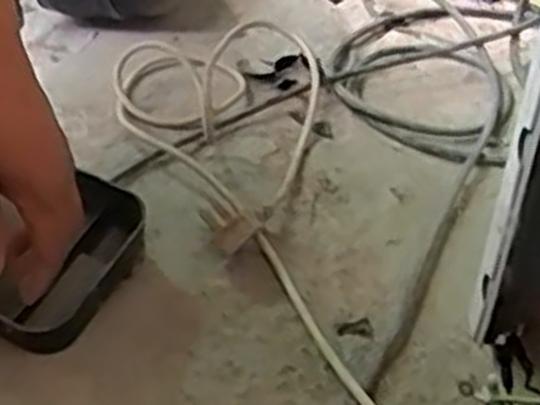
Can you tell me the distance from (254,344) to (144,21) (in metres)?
0.423

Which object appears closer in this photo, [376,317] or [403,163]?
[376,317]

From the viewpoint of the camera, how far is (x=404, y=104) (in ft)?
2.630

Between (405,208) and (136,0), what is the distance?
32.2 centimetres

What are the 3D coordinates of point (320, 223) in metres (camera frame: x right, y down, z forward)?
(0.037, 0.016, 0.687)

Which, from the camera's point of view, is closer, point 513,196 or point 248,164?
point 513,196

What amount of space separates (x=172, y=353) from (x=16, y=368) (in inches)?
4.00

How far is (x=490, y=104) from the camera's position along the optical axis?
804 millimetres

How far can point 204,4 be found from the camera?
92.8 centimetres

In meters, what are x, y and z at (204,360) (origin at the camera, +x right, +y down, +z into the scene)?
(-0.043, 0.104, 0.587)

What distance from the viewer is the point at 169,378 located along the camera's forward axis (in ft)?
1.885

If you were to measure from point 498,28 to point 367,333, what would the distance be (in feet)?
1.316

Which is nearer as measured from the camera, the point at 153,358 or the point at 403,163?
the point at 153,358

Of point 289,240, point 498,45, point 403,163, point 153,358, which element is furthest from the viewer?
point 498,45

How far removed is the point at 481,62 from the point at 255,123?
0.717 ft

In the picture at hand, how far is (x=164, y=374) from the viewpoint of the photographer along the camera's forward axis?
0.576 meters

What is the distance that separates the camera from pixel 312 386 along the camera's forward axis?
1.880 feet

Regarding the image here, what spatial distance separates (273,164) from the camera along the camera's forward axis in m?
0.740

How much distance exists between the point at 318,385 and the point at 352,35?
0.429 metres

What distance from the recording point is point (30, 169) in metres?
0.470

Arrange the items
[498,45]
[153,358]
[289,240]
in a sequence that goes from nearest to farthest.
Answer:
1. [153,358]
2. [289,240]
3. [498,45]

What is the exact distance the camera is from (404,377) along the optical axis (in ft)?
1.922

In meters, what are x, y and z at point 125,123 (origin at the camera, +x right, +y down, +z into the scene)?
(-0.122, -0.067, 0.756)
